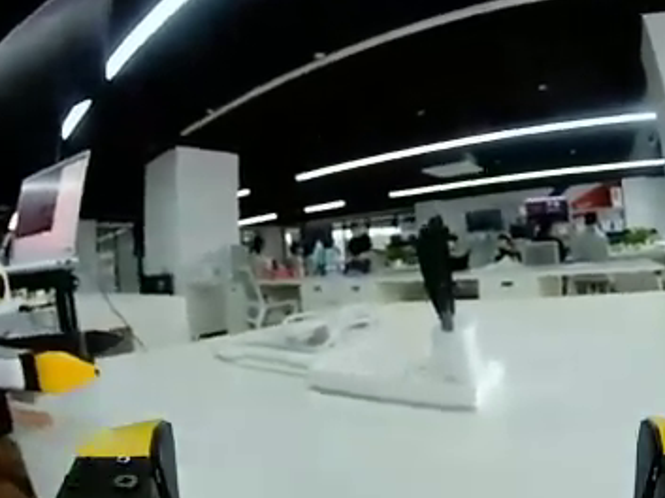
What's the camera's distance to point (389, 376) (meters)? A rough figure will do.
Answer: 0.39 m.
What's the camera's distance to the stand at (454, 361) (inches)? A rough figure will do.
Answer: 13 in.
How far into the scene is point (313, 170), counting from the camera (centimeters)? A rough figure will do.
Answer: 525 cm.
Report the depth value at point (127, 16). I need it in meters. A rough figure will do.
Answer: 2.45 m.
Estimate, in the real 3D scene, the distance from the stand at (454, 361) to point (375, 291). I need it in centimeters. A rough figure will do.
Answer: 266 cm.
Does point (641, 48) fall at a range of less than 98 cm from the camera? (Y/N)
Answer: N.
